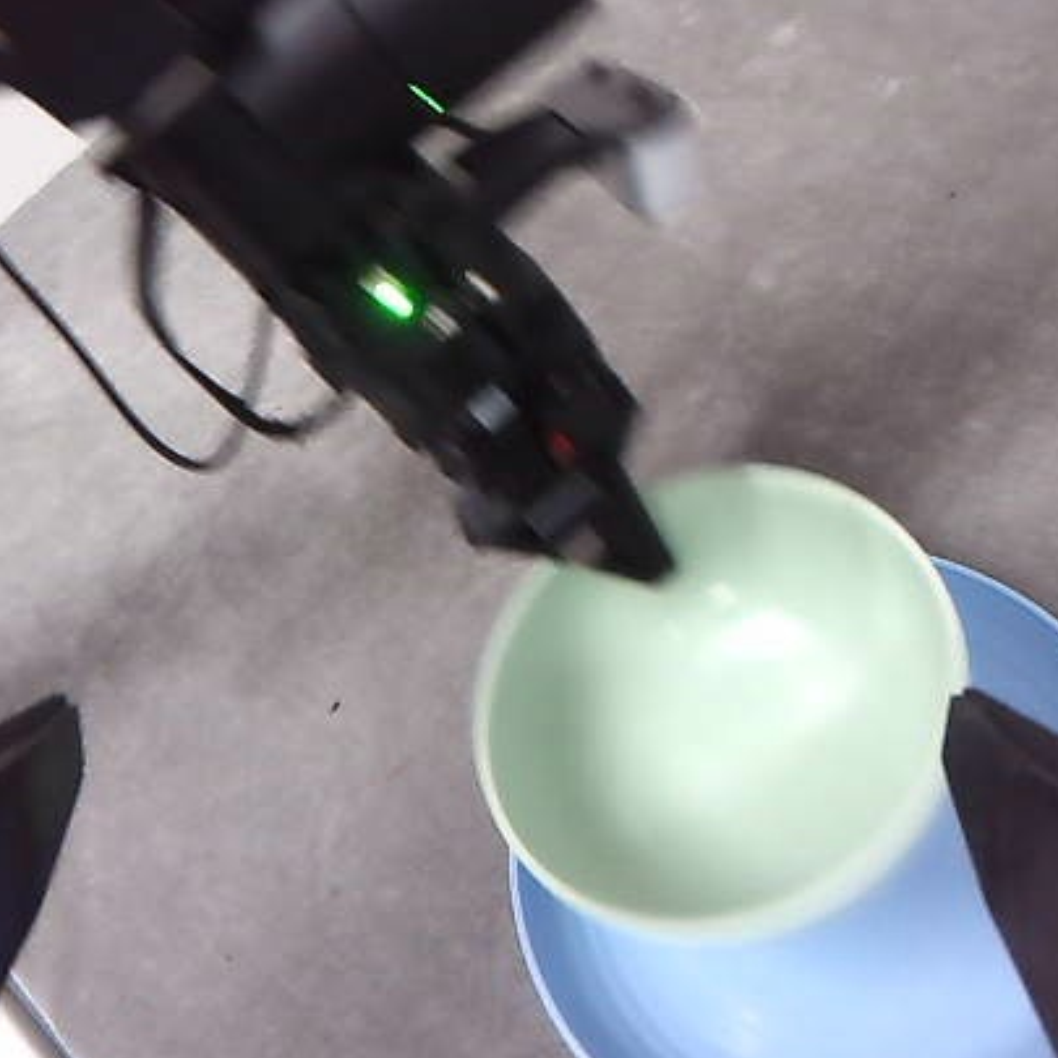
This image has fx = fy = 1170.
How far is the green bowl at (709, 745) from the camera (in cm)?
30.6
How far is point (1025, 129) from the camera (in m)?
0.549
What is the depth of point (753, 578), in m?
0.343
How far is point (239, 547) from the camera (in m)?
0.552
